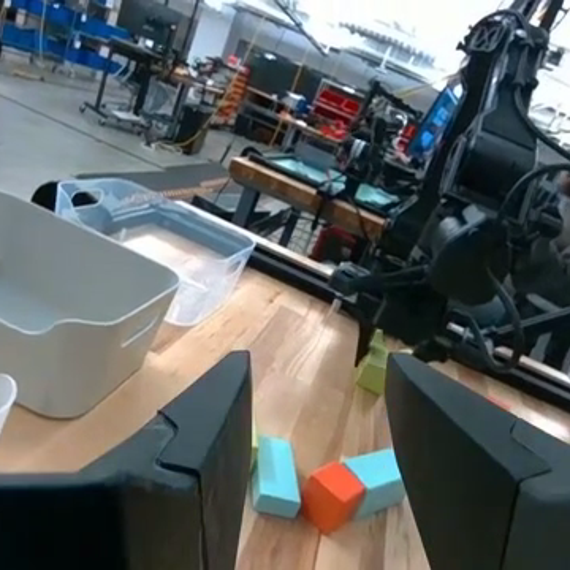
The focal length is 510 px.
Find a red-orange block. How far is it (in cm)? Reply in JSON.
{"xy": [333, 493], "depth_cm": 33.5}
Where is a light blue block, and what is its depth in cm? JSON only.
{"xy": [276, 485], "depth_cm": 34.2}
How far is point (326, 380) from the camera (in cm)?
53.9
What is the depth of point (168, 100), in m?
4.913
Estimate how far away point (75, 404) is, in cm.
34.0
